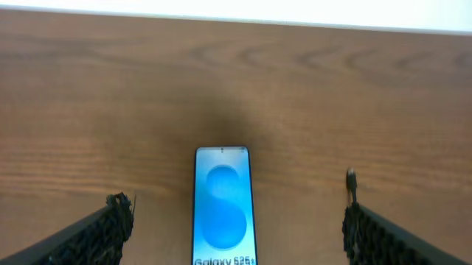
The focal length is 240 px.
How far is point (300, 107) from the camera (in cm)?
39.7
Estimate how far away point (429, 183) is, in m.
0.35
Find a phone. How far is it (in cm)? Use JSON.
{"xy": [223, 240], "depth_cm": 28.2}
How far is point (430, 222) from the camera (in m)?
0.32
